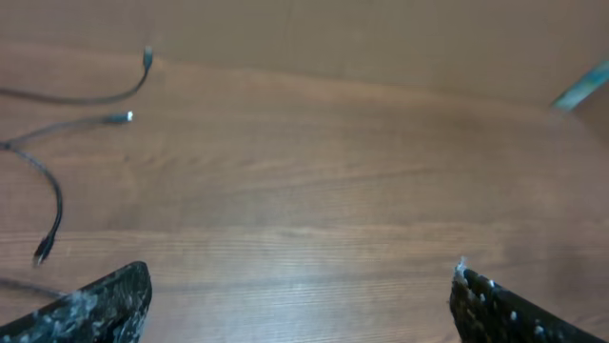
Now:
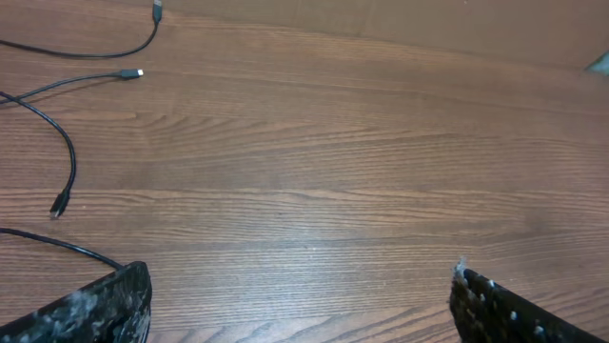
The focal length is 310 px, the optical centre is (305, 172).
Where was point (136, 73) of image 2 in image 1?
[126, 116]
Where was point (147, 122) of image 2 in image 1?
[136, 164]
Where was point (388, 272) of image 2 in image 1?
[373, 308]
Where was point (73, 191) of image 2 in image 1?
[59, 233]
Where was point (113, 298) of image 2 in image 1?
on the gripper
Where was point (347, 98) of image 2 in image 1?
[330, 137]
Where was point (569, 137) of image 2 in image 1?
[539, 169]
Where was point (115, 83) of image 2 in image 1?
[105, 126]
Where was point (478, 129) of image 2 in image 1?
[454, 163]
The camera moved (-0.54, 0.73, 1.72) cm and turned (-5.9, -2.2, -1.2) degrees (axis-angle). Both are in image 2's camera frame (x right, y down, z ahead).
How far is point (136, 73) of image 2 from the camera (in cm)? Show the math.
Same point in image 1: (126, 116)
Lens distortion: small
Without the rotation = (126, 116) rotated by (5.9, 2.2, 1.2) degrees = (139, 80)
Shift in y = 80 − 73 = 7 px, too small to triangulate
Depth by eye ≈ 46.2 cm
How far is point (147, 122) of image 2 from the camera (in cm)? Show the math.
Same point in image 1: (136, 164)
Lens distortion: small
Without the rotation = (136, 164) rotated by (5.9, 2.2, 1.2) degrees = (150, 129)
Shift in y = 129 − 122 = 7 px, too small to triangulate
Depth by eye ≈ 43.0 cm
